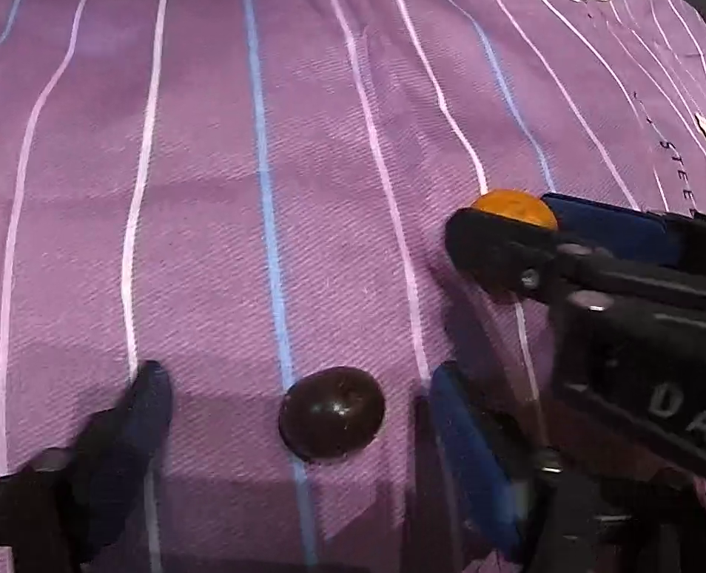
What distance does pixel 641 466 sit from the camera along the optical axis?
0.140 meters

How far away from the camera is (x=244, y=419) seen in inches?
4.74

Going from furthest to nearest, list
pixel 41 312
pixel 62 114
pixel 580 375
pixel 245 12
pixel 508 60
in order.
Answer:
1. pixel 508 60
2. pixel 245 12
3. pixel 62 114
4. pixel 41 312
5. pixel 580 375

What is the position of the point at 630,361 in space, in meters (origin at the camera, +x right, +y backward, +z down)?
(0.042, -0.059, 0.012)

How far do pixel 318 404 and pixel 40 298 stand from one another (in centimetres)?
9.0

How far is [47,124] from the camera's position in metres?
0.133

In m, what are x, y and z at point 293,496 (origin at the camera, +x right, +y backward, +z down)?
(-0.015, -0.115, 0.058)

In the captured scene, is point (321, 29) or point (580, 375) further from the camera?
point (321, 29)

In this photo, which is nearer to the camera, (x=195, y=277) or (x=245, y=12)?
(x=195, y=277)

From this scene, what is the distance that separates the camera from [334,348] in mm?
134

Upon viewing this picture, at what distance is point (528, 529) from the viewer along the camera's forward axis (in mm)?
69

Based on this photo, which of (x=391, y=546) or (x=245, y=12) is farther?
(x=245, y=12)

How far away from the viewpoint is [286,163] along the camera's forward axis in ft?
0.504

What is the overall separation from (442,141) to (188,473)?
151 millimetres

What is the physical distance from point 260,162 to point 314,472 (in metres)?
0.103

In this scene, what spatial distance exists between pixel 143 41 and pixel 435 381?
0.580 feet

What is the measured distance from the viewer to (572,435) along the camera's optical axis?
141 millimetres

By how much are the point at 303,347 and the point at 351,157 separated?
73 mm

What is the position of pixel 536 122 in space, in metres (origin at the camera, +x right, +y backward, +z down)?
(0.092, -0.199, -0.078)

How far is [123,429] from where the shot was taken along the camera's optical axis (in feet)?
0.271

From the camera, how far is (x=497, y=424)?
9.2cm

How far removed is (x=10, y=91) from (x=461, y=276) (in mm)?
193

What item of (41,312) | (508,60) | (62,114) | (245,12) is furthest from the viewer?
(508,60)
